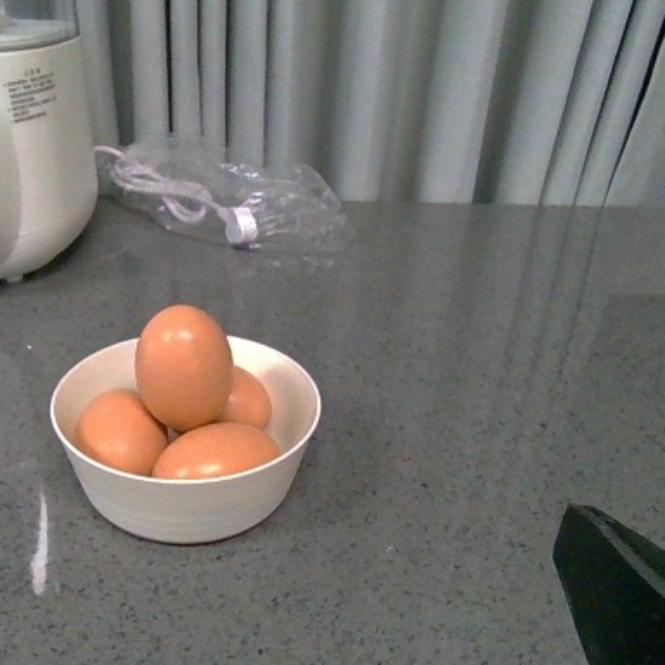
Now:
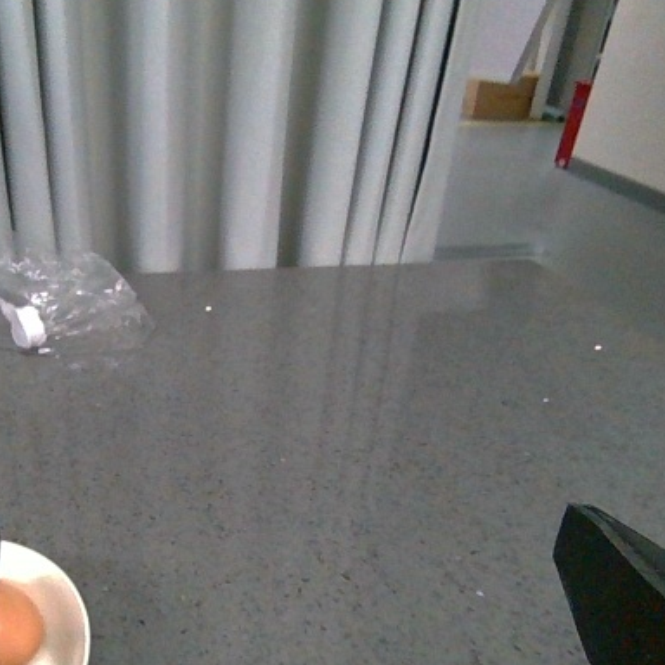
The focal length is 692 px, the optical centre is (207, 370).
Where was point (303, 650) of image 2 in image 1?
[500, 469]
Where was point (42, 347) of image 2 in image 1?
[253, 242]
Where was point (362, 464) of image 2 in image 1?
[560, 350]
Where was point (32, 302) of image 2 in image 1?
[247, 202]
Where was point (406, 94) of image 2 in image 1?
[630, 23]
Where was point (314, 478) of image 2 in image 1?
[511, 355]
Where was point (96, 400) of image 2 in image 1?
[302, 285]
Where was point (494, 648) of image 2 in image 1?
out of view
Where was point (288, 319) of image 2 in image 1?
[484, 241]
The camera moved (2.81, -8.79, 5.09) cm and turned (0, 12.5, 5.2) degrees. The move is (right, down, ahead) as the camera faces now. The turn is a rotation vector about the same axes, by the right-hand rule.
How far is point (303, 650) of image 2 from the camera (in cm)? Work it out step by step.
Same point in image 1: (500, 469)
Lens distortion: small
Corrected for the turn = (500, 469) rotated by (0, -12.5, -5.2) degrees = (342, 444)
Parallax in y = 444 - 650 = -206 px
Pixels from centre = 444 - 370 = 74 px
Depth = (focal length * move down - pixels from centre * move ahead) / parallax = (692 * (-8.79) - 74 * 5.09) / (-206) = (-6082.68 - 376.66) / (-206) = -6459.34 / (-206) = 31.4 cm
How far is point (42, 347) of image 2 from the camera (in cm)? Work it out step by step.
Same point in image 1: (253, 242)
Lens distortion: small
Corrected for the turn = (253, 242) rotated by (0, -12.5, -5.2) degrees = (89, 244)
Parallax in y = 244 - 347 = -103 px
Pixels from centre = 244 - 370 = -126 px
Depth = (focal length * move down - pixels from centre * move ahead) / parallax = (692 * (-8.79) - (-126) * 5.09) / (-103) = (-6082.68 - (-641.34)) / (-103) = -5441.34 / (-103) = 52.8 cm
